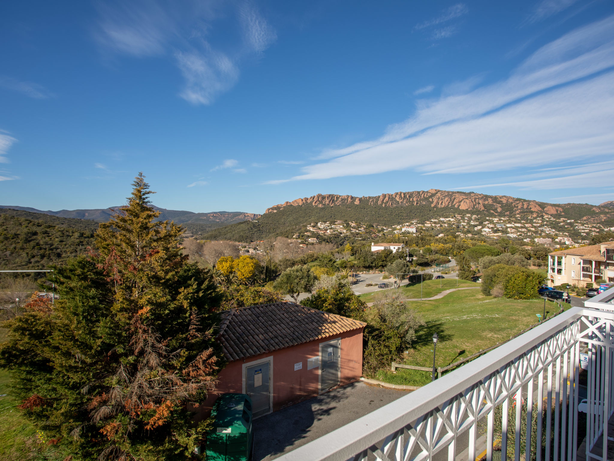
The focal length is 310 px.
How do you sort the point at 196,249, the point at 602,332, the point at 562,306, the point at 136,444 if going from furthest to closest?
1. the point at 196,249
2. the point at 562,306
3. the point at 136,444
4. the point at 602,332

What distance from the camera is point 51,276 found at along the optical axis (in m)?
6.77

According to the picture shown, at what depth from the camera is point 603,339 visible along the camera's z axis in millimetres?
2539

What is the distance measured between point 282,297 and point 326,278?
1058 cm

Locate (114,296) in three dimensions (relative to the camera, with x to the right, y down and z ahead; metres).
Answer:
(-4.00, 1.37, 6.44)

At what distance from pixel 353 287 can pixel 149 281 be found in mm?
38476

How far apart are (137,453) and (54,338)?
9.00 ft

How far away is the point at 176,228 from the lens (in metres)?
7.55

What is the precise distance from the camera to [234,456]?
273 inches

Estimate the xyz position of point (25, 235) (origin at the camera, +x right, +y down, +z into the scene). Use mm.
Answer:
(-28267, 497, 31188)

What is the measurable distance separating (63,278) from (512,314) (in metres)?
24.7

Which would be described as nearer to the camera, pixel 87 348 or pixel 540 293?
pixel 87 348

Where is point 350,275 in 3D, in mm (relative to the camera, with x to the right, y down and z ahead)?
(7300, 7502, 52312)

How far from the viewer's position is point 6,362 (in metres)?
6.35

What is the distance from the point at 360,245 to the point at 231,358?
68.1 metres

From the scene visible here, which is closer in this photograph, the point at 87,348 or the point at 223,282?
the point at 87,348

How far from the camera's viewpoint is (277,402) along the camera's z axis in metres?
9.78

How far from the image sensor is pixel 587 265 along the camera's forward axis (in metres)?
36.7

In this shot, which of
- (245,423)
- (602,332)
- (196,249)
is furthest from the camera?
(196,249)

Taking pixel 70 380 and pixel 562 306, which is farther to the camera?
pixel 562 306

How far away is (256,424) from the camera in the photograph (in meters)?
8.96

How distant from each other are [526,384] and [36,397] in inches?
330

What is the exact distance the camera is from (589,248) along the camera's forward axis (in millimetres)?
37562
